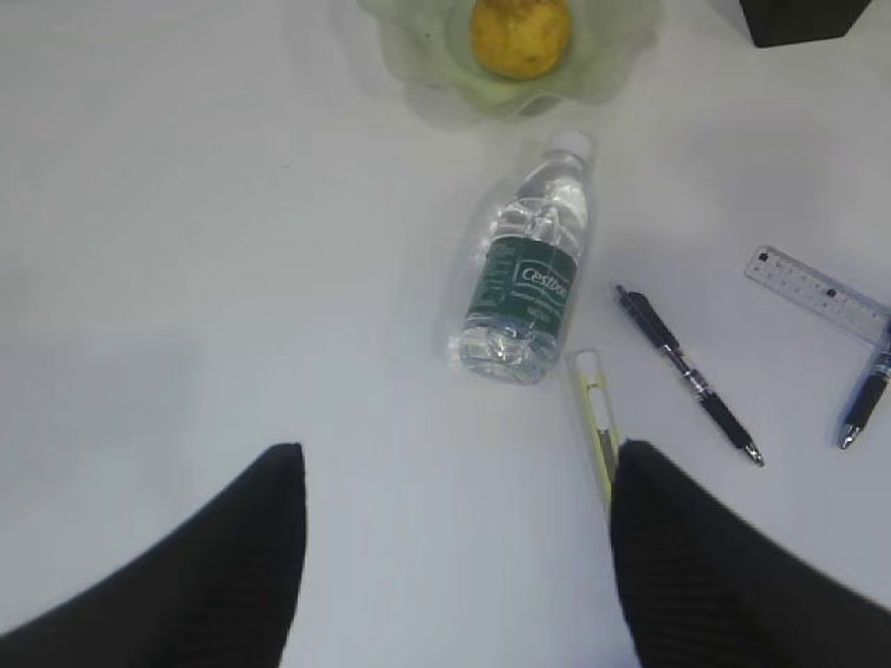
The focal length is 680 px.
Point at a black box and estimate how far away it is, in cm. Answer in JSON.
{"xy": [777, 21], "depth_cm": 51.3}
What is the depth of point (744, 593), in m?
0.074
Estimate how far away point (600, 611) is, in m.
0.422
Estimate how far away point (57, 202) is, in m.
0.515
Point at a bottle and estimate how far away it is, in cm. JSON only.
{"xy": [518, 313], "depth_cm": 42.0}
